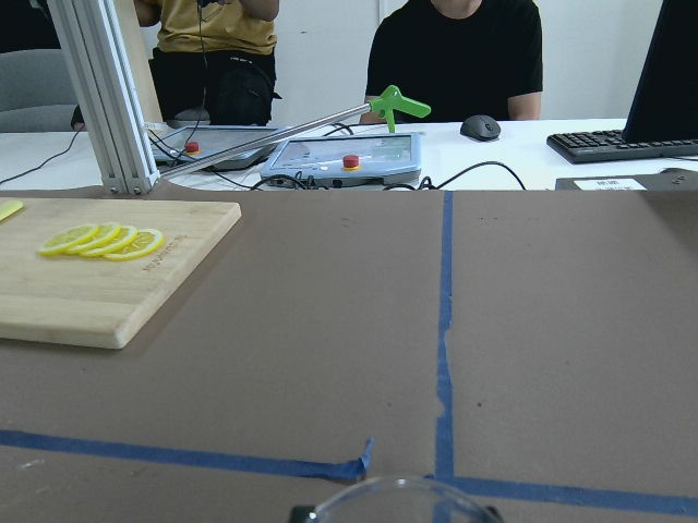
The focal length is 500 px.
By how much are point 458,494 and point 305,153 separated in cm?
83.4

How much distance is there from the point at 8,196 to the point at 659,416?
0.774 meters

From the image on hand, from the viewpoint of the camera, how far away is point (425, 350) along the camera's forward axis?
355 mm

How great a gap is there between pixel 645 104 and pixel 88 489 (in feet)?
2.110

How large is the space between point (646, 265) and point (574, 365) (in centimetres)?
16.0

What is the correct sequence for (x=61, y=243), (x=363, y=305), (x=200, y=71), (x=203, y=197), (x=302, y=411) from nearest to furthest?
(x=302, y=411) < (x=363, y=305) < (x=61, y=243) < (x=203, y=197) < (x=200, y=71)

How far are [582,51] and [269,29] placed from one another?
1416 mm

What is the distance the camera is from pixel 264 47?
1.649 meters

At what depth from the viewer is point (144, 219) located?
54.3 cm

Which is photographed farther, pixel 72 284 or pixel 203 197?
pixel 203 197

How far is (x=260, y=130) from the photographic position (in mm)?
1171

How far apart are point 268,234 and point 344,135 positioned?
23.92 inches

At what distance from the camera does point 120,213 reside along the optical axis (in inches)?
22.17

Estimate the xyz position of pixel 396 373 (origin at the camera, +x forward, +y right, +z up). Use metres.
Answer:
(0.338, 0.031, -0.076)

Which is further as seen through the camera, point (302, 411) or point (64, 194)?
point (64, 194)

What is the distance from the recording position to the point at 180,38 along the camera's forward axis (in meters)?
1.579

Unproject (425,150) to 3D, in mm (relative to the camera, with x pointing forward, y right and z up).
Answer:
(1061, 159, 229)

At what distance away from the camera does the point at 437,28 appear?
1.329 meters

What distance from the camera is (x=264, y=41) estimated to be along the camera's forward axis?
1.641 metres

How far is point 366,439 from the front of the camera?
29.1 cm

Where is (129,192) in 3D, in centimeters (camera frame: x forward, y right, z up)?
(63.9, -28.0, 8.6)

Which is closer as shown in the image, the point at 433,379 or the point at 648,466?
the point at 648,466

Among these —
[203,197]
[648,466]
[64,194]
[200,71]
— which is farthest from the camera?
[200,71]
